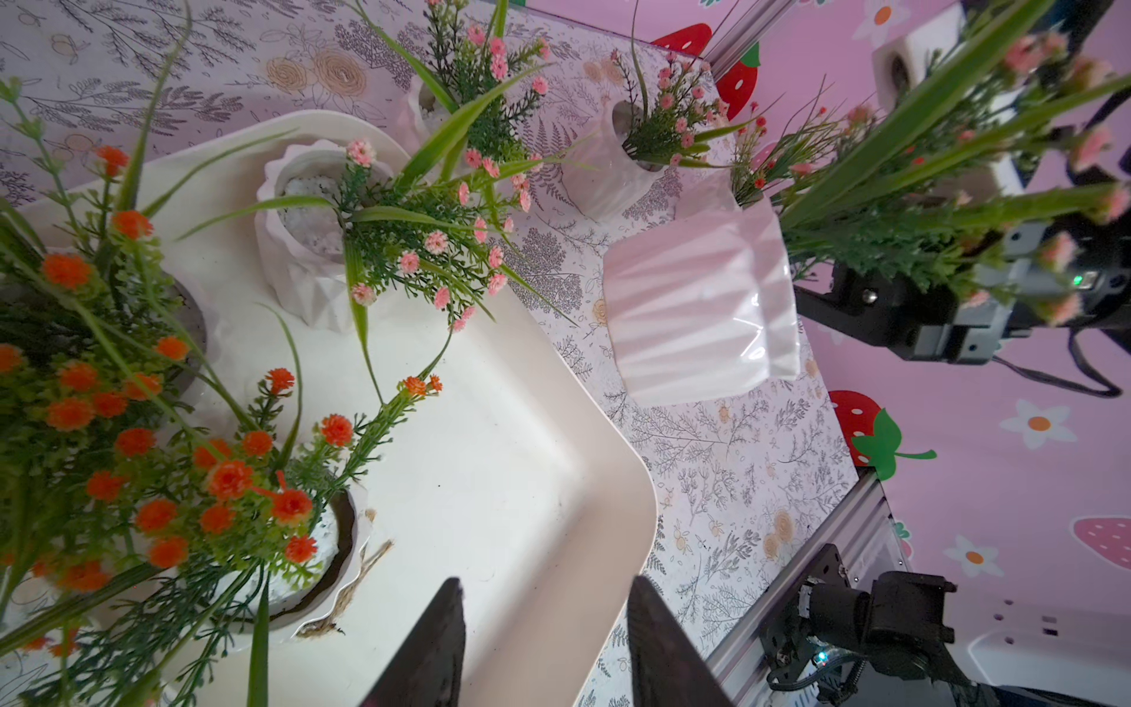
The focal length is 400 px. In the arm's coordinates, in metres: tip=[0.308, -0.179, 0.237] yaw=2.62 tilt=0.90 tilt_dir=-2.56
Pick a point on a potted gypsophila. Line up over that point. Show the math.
Potted gypsophila: pixel (469, 62)
Where the gripper would land: (396, 532)
Error right in the image ≈ -0.011 m (as if seen from straight overhead; perspective puts the point's pixel right of the landing spot)
Error up in the image ≈ 0.244 m
Image right, in the arm's axes = (cos(yaw), sin(yaw)) = (cos(2.62), sin(2.62)) = (-0.867, 0.498)
Image up, in the arm's axes = (-sin(yaw), cos(yaw)) = (-0.498, -0.867)
Move = error right · image right + error up · image up = -0.011 · (-0.867, 0.498) + 0.244 · (-0.498, -0.867) = (-0.112, -0.217) m
Target = tip + move = (0.308, -0.179) + (-0.112, -0.217) = (0.196, -0.396) m
Length of the move = √((-0.112)² + (-0.217)²) = 0.244 m
Already lined up (within 0.02 m)? 0.244 ≥ 0.02, so no
